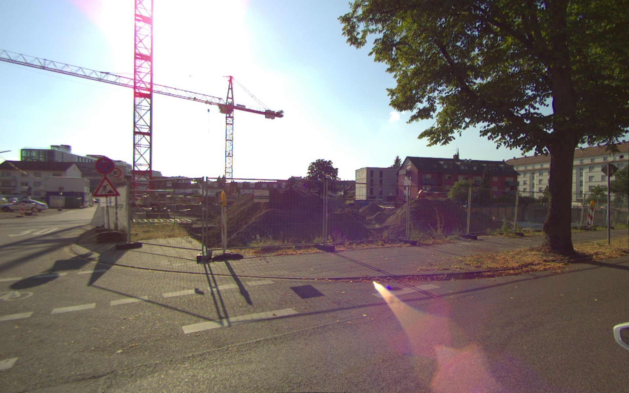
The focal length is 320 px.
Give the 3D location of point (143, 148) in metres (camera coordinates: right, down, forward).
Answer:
(-20.95, -5.81, 38.95)

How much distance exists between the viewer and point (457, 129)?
14.5 m

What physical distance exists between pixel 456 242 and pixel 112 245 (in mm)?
11428

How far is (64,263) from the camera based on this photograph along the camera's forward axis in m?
7.53

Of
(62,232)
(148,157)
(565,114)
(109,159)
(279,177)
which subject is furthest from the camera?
(148,157)

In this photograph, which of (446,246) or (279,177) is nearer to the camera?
(279,177)

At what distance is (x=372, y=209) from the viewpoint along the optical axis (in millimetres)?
31291

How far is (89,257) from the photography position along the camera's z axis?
8.02 metres

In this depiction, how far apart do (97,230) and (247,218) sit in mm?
6661

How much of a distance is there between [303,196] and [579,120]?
11728 millimetres

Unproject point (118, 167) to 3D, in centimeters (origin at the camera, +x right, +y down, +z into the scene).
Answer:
(-773, -118, 1258)

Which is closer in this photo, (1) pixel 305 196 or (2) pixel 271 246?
(2) pixel 271 246

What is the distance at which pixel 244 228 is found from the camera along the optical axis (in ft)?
48.1

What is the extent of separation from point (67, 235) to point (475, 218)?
28352 millimetres

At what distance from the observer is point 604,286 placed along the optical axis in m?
6.09

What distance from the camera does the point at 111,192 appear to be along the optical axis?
1163 centimetres

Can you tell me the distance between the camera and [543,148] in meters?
9.70

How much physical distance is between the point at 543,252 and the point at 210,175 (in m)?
9.66

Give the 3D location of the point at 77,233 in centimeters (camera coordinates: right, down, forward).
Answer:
(-1002, 139, 1350)

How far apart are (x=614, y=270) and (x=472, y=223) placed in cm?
1928

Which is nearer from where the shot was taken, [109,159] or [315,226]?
[109,159]

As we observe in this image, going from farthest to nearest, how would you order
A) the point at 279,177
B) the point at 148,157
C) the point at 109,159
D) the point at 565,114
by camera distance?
the point at 148,157 → the point at 109,159 → the point at 565,114 → the point at 279,177

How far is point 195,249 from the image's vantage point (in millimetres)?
9046
